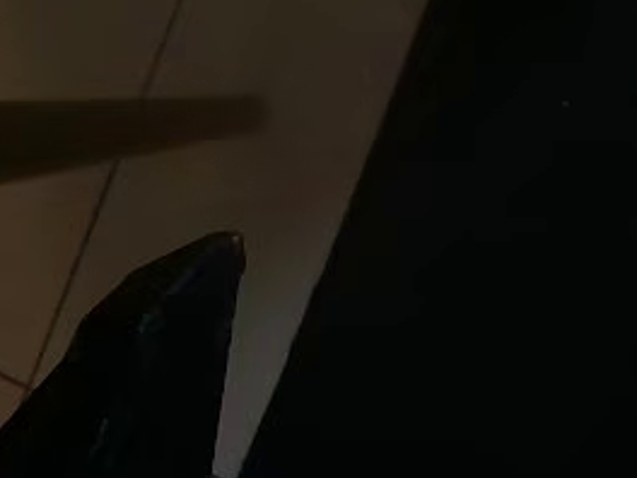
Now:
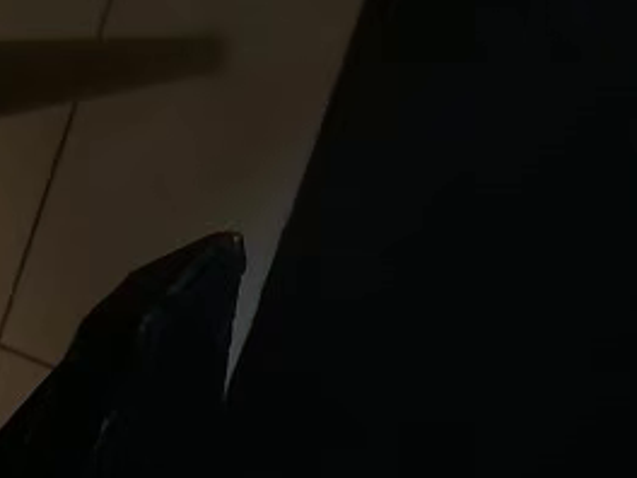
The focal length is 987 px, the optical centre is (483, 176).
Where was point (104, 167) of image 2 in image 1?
[143, 220]
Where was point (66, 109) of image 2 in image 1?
[108, 163]
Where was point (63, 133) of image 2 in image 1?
[105, 186]
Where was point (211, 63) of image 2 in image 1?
[251, 124]
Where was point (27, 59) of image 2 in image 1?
[81, 119]
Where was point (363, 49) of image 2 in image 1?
[399, 116]
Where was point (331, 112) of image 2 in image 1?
[366, 175]
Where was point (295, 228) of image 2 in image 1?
[325, 287]
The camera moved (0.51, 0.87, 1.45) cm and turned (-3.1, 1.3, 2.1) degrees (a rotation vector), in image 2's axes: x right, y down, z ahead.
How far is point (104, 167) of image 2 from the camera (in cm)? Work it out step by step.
In image 1: (143, 220)
Lens distortion: small
Without the rotation = (143, 220) rotated by (3.1, -1.3, -2.1) degrees = (119, 180)
Shift in x = 119 - 104 = 15 px
Pixels from centre = 119 - 483 = -364 px
Depth = (focal length * move right - pixels from centre * move ahead) / shift = (987 * 0.51 - (-364) * 1.45) / 15 = (503.37 - (-527.8)) / 15 = 1031.17 / 15 = 68.7 cm
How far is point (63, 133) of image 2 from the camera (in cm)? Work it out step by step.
In image 1: (105, 186)
Lens distortion: small
Without the rotation = (105, 186) rotated by (3.1, -1.3, -2.1) degrees = (79, 147)
Shift in x = 79 - 63 = 16 px
Pixels from centre = 79 - 483 = -404 px
Depth = (focal length * move right - pixels from centre * move ahead) / shift = (987 * 0.51 - (-404) * 1.45) / 16 = (503.37 - (-585.8)) / 16 = 1089.17 / 16 = 68.1 cm
